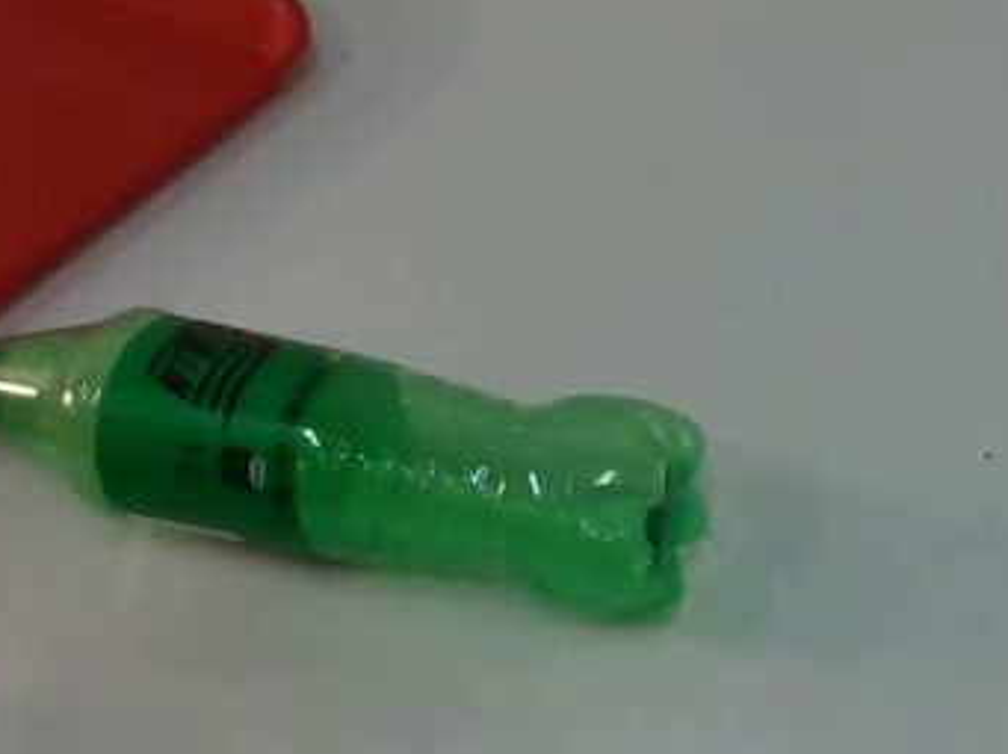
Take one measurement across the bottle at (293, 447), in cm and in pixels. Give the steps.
True size ≈ 5.4 cm
Endpoints: (273, 544), (315, 348)
Apparent size = sqrt((315 - 273)^2 + (544 - 348)^2) = 200 px
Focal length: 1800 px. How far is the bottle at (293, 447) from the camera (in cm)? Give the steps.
Depth = focal length * true size / apparent size = 1800 * 5.4 / 200 = 48.6 cm
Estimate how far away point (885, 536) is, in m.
0.509
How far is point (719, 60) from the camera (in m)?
0.664
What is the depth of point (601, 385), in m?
0.553
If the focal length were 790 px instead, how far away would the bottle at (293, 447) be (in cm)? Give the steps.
Depth = focal length * true size / apparent size = 790 * 5.4 / 200 = 21.3 cm
